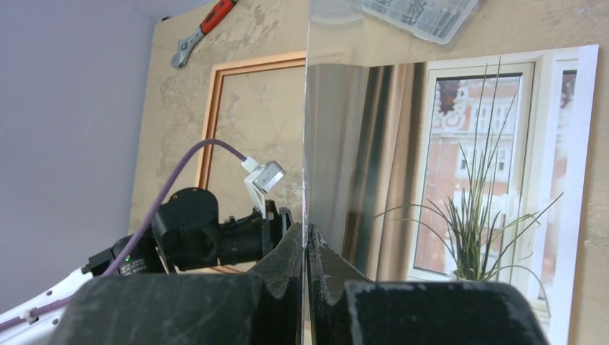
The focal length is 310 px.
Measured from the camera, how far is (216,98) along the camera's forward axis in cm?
67.9

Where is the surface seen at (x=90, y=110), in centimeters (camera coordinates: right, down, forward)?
(-53.5, -16.1, 74.9)

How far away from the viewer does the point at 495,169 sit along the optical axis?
386mm

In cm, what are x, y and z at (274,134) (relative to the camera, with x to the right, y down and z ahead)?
(-6.6, -7.8, 58.2)

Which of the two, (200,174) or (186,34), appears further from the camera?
(186,34)

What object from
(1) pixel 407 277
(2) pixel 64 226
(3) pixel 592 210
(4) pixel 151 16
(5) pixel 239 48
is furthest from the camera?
(4) pixel 151 16

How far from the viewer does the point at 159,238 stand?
329 millimetres

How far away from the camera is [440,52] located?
437mm

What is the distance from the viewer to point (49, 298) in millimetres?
324

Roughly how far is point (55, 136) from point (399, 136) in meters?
0.742

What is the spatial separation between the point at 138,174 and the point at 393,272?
70.3 centimetres

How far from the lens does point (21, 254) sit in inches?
25.58

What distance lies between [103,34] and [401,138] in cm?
77.8

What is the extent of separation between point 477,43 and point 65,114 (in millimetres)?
839

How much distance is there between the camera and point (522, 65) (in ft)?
1.255

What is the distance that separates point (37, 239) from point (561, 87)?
3.190ft

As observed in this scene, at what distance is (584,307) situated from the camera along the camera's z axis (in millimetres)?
328

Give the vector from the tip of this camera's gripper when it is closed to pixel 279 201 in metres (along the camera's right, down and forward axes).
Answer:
(-0.054, 0.018, 0.413)

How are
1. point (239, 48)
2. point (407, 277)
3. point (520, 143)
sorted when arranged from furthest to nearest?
point (239, 48)
point (407, 277)
point (520, 143)

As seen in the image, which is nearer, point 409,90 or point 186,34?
point 409,90

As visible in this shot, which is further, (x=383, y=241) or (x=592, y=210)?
(x=383, y=241)

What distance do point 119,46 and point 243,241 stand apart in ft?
2.323

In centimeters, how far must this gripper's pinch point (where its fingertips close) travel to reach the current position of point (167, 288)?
11.7

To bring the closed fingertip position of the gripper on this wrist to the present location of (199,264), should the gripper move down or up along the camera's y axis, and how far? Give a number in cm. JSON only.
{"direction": "down", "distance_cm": 8.2}

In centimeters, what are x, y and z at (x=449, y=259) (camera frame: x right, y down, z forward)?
(18.1, 10.6, 40.1)

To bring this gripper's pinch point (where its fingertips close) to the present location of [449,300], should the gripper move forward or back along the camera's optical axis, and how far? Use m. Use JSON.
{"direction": "back", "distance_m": 0.116}

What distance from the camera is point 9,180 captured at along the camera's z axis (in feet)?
2.071
